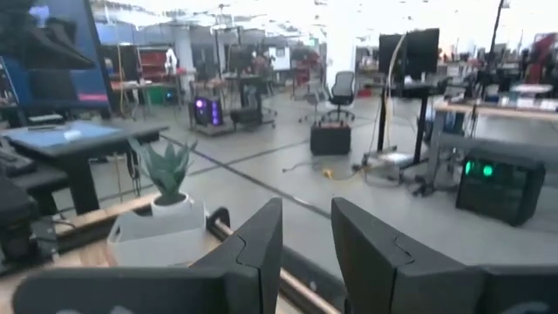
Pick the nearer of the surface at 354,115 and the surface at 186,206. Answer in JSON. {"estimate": "surface at 186,206"}
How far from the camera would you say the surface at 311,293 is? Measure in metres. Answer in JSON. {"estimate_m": 0.51}
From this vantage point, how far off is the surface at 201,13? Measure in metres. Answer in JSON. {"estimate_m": 4.98}
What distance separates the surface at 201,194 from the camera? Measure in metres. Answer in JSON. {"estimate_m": 2.88}
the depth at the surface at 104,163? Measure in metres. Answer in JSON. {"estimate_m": 3.91}
